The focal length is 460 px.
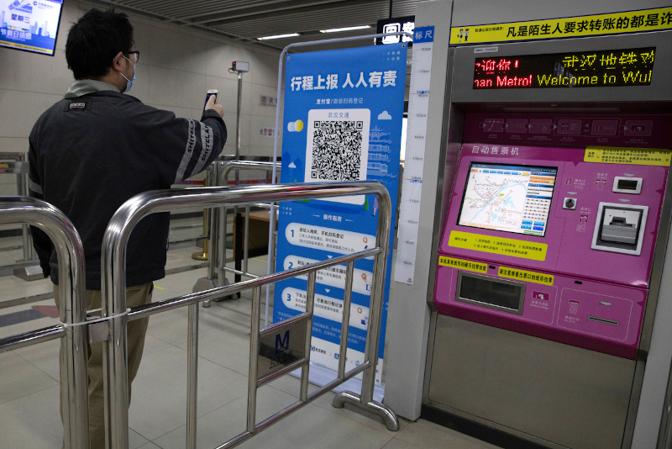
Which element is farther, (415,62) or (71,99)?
(415,62)

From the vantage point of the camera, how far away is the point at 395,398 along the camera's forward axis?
2217 mm

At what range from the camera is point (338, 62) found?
2295mm

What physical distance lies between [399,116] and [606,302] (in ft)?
3.76

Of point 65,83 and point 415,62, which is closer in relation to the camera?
point 415,62

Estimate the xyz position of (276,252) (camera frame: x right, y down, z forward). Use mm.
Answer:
(-342, 163, 2664)

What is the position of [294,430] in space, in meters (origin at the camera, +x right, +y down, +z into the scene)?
(-0.19, 0.93, 2.09)

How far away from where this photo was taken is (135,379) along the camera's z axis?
245 centimetres

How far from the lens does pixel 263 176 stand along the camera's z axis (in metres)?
7.57

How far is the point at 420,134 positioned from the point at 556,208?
63 cm

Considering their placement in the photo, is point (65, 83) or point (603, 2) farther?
point (65, 83)

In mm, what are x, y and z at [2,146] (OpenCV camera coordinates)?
(-4085, -951, 5637)

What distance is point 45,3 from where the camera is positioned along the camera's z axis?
16.2 ft

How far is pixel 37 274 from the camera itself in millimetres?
3730

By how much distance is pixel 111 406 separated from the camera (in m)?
1.05

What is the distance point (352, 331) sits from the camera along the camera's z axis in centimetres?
239

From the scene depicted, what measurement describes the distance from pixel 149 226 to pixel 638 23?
1.78 m

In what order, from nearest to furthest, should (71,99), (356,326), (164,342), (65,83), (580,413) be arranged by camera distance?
1. (71,99)
2. (580,413)
3. (356,326)
4. (164,342)
5. (65,83)

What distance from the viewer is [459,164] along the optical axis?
6.58ft

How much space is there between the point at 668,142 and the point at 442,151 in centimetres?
79

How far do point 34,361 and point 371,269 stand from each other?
1980 mm

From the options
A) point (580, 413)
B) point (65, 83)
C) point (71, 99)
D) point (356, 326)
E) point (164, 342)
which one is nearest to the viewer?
point (71, 99)

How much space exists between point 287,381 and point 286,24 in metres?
6.02
